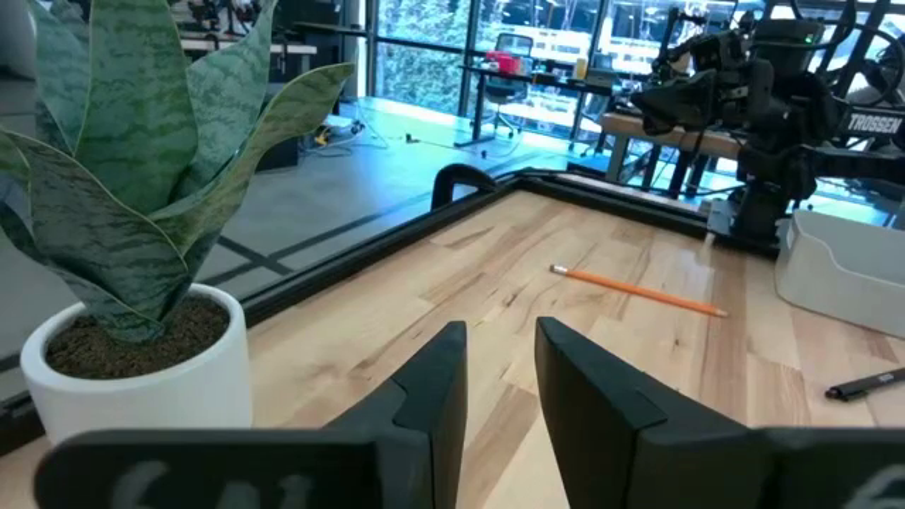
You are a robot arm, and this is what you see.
gripper translation to the black pen = Right: 316 millimetres, down: 173 millimetres and forward: 220 millimetres
gripper translation to the white plant pot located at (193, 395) = Left: 136 millimetres, down: 79 millimetres and forward: 84 millimetres
the pencil lateral offset from jaws = Right: 103 millimetres
fingertips to the pencil along approach axis = 391 millimetres
